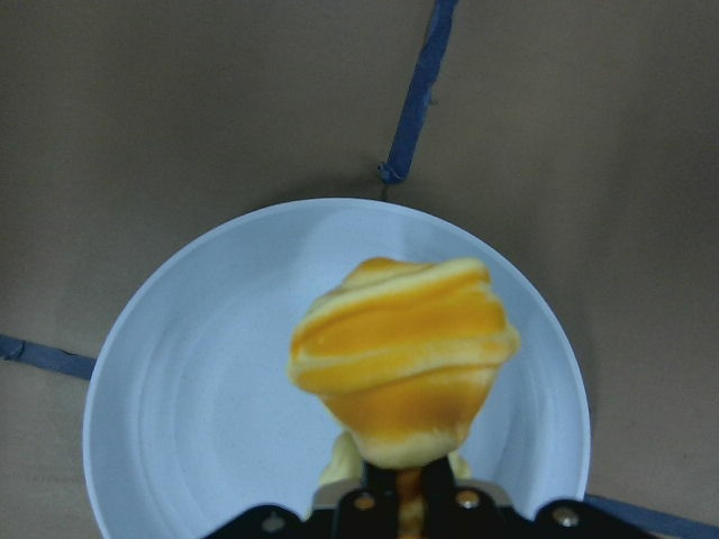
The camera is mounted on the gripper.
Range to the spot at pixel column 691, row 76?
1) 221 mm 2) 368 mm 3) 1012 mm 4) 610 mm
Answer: 1) 221 mm
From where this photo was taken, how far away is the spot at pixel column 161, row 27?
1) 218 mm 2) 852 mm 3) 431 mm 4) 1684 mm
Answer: 1) 218 mm
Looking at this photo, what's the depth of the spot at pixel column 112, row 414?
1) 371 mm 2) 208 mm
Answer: 2) 208 mm
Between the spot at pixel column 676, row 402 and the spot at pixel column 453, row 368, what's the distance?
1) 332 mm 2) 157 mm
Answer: 2) 157 mm
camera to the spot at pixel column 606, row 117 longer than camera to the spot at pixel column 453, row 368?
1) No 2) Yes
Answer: 2) Yes
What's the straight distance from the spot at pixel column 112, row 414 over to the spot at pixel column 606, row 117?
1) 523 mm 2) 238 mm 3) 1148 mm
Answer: 2) 238 mm
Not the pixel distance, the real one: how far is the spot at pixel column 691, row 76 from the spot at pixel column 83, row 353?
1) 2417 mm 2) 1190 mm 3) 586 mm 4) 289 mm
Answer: 4) 289 mm
